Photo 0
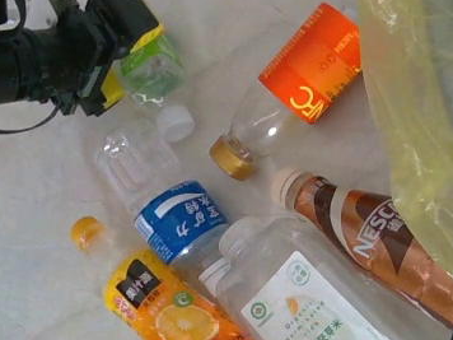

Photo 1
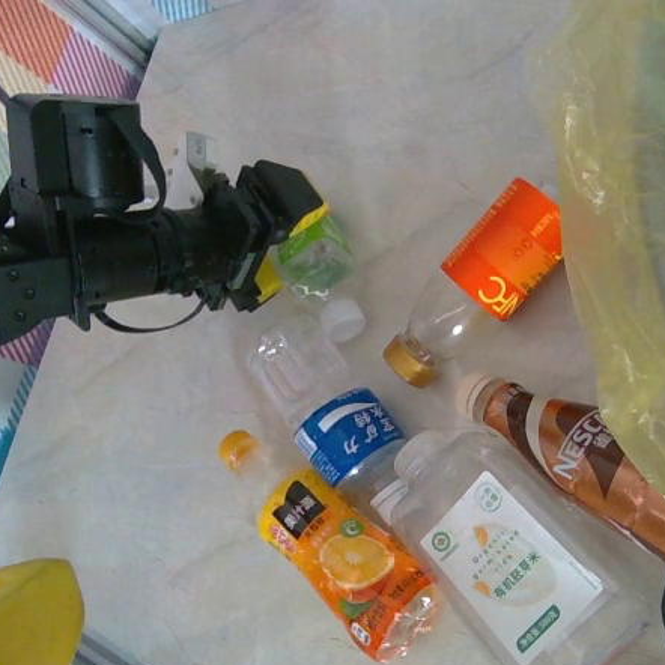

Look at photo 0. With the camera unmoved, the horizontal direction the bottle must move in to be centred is left.
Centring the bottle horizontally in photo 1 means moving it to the left.
